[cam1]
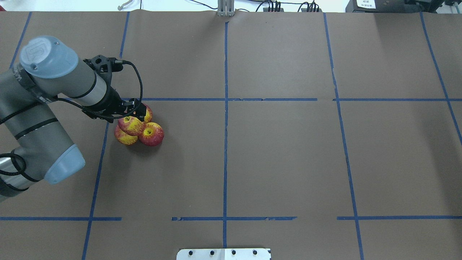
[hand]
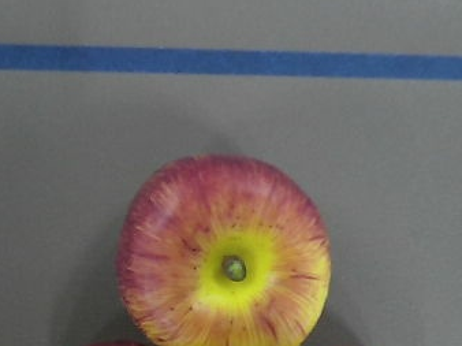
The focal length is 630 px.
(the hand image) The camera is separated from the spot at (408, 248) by 246 mm.
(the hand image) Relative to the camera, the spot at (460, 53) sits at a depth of 251 mm.
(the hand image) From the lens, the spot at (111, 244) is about 235 mm away.
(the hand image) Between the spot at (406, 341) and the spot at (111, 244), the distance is 119 mm.
